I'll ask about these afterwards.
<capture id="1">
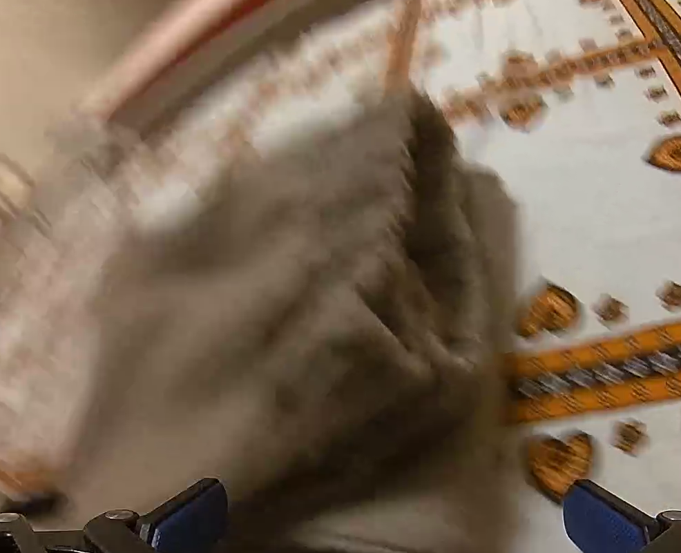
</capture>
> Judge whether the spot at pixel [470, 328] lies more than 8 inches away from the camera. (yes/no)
No
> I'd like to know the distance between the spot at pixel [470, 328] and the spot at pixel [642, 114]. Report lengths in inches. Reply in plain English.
It's about 6.2 inches.
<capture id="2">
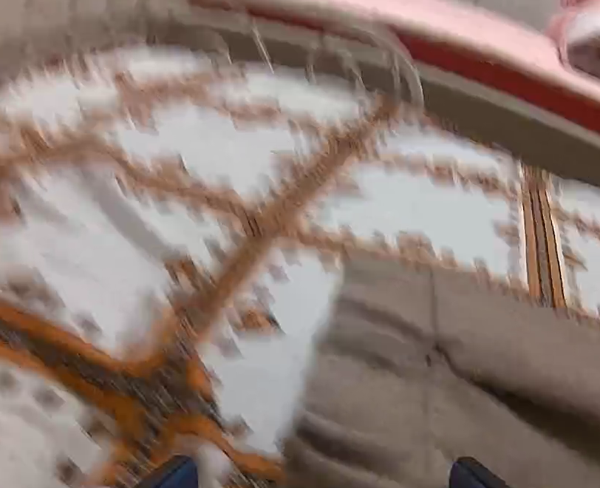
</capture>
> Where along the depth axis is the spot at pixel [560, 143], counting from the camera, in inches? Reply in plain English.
I'd estimate 43.0 inches.
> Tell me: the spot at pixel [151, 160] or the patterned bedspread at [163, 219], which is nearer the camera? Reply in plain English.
Should be the patterned bedspread at [163, 219].
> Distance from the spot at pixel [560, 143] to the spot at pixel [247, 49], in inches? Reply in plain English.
Approximately 27.9 inches.
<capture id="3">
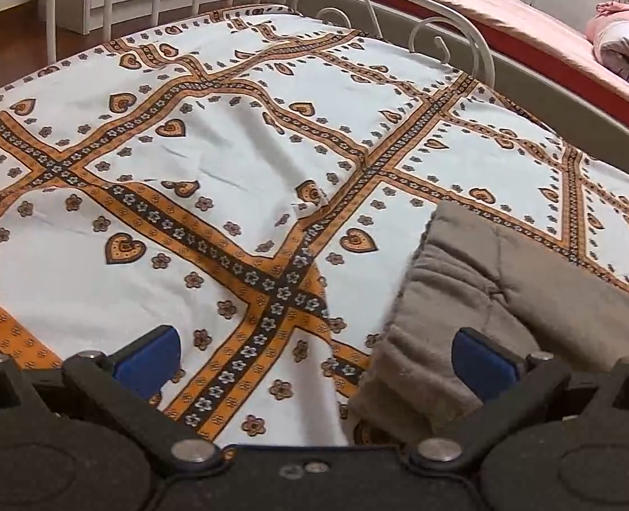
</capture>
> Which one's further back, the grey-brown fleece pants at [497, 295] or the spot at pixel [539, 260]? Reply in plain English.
The spot at pixel [539, 260] is further.
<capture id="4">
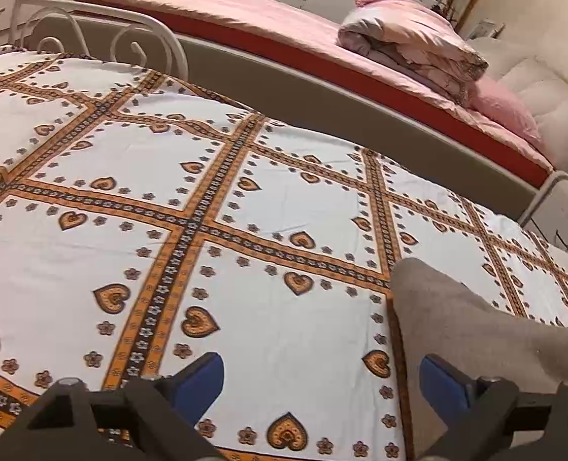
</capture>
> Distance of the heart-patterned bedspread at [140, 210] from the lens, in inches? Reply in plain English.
That's 12.6 inches.
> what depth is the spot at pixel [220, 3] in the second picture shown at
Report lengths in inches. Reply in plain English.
Somewhere near 48.9 inches.
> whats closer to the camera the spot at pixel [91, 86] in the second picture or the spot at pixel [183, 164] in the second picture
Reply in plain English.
It looks like the spot at pixel [183, 164] in the second picture is nearer.
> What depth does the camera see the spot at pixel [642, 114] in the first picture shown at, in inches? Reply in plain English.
That's 8.5 inches.
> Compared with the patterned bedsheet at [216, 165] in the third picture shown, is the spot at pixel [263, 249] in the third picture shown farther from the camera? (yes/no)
No
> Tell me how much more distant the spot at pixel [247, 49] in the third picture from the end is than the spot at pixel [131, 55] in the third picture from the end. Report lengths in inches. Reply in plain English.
20.1 inches farther.
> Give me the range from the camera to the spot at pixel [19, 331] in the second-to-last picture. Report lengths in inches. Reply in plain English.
Approximately 7.0 inches.
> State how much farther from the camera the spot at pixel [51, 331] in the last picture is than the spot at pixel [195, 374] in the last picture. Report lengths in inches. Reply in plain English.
By about 3.3 inches.
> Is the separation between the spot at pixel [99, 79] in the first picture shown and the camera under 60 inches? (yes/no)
No
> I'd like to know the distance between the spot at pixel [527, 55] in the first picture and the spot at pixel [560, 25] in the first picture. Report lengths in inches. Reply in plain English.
Looks like 1.7 inches.
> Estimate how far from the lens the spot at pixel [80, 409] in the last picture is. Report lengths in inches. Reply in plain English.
Approximately 3.0 inches.
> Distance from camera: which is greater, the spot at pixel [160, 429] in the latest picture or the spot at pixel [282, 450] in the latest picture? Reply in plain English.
The spot at pixel [282, 450] in the latest picture is the farther one.
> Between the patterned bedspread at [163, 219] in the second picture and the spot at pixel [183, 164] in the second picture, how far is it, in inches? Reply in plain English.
Somewhere around 3.6 inches.
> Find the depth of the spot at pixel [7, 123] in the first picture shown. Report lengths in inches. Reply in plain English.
I'd say 92.8 inches.
